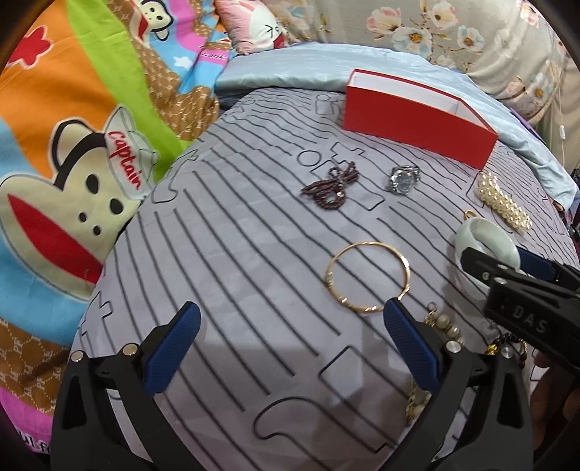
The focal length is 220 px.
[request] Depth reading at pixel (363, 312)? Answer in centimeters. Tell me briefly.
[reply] That's 13.4 centimeters.
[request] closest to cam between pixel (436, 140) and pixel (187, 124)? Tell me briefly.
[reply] Pixel (436, 140) sits closer.
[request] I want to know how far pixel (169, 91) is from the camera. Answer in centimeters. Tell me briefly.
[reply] About 33.3 centimeters.
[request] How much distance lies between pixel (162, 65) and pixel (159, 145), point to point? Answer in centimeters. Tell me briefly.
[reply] Around 25.8 centimeters.
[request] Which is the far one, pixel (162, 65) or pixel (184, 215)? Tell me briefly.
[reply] Pixel (162, 65) lies farther out.
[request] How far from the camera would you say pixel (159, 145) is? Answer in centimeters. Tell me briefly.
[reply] Approximately 26.1 centimeters.
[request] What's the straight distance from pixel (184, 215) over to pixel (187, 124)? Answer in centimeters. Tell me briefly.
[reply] It comes to 29.1 centimeters.
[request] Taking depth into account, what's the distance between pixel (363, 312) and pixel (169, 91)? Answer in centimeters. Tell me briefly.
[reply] roughly 49.2 centimeters
